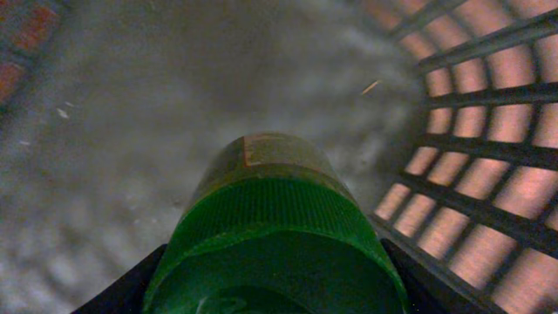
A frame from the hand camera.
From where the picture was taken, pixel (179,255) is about 67 mm away.
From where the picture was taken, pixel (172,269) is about 68 mm away.
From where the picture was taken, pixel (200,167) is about 197 mm away.
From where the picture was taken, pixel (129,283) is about 66 mm away.
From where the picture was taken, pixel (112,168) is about 193 mm away.
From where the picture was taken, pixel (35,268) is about 199 mm away.
